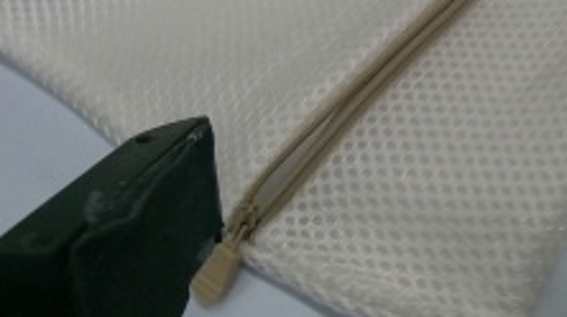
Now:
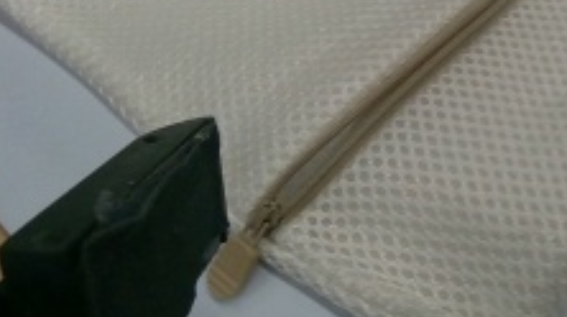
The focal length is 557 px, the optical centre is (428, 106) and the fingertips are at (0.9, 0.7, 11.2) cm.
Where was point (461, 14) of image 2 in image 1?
[427, 9]
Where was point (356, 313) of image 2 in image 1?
[335, 307]
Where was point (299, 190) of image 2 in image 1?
[275, 192]
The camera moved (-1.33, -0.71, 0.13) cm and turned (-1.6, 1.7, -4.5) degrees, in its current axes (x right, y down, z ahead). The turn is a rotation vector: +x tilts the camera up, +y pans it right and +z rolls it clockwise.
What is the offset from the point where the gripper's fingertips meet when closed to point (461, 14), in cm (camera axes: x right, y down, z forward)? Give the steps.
Same point in image 1: (427, 9)
Lens distortion: small
With the camera's turn undone = (427, 9) rotated by (1.6, -1.7, 4.5) degrees = (419, -8)
Shift in x = 419 - 461 = -42 px
Pixels from centre = 419 - 428 = -9 px
Depth = (focal length · move right - pixels from centre · move ahead) / shift = (557 · (-1.33) - (-9) · 0.13) / (-42) = (-740.81 - (-1.17)) / (-42) = -739.64 / (-42) = 17.6 cm
Right of the camera = (x - centre x) · depth / focal length = (461 - 428) · 17.6 / 557 = 1.0 cm
Down from the camera = (y - centre y) · depth / focal length = (14 - 106) · 17.6 / 557 = -2.9 cm
From the fingertips = (right, down, depth) - fingertips = (1.0, -2.9, 17.6) - (0.9, 0.7, 11.2) = (0.1, -3.6, 6.4) cm
Between the fingers? no
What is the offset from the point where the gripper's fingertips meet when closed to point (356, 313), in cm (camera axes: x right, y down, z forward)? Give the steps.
Same point in image 1: (335, 307)
Lens distortion: small
With the camera's turn undone = (335, 307) rotated by (1.6, -1.7, 4.5) degrees = (304, 282)
Shift in x = 304 - 356 = -52 px
Pixels from centre = 304 - 428 = -124 px
Depth = (focal length · move right - pixels from centre · move ahead) / shift = (557 · (-1.33) - (-124) · 0.13) / (-52) = (-740.81 - (-16.12)) / (-52) = -724.69 / (-52) = 13.9 cm
Right of the camera = (x - centre x) · depth / focal length = (356 - 428) · 13.9 / 557 = -1.8 cm
Down from the camera = (y - centre y) · depth / focal length = (313 - 106) · 13.9 / 557 = 5.2 cm
From the fingertips = (right, down, depth) - fingertips = (-1.8, 5.2, 13.9) - (0.9, 0.7, 11.2) = (-2.7, 4.5, 2.7) cm
Between the fingers? no
